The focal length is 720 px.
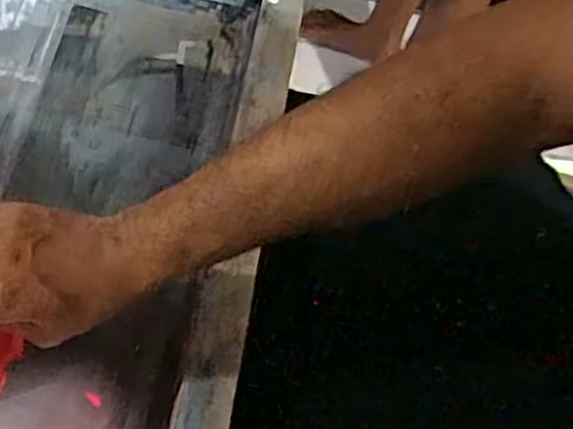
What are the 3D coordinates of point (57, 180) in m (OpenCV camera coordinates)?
(-0.191, -0.029, 0.586)

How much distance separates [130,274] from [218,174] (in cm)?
7.8

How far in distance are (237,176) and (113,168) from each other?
0.213 meters

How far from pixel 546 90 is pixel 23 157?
1.253ft

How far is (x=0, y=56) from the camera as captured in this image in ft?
2.031

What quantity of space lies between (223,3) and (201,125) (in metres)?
0.144

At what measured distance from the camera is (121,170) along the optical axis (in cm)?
60.4

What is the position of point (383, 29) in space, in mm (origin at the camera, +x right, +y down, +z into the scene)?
(188, -407, 1750)

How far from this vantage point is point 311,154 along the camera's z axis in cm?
41.7

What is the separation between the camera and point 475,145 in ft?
1.364

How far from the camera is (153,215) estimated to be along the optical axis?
435 millimetres

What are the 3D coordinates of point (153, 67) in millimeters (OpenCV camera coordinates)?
(-123, -136, 664)

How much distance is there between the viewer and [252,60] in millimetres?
656

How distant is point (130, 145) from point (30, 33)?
151 millimetres

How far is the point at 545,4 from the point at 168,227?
21.3 cm

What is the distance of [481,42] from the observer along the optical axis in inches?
15.44

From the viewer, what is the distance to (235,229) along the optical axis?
42.9cm

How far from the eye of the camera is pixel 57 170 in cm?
58.6
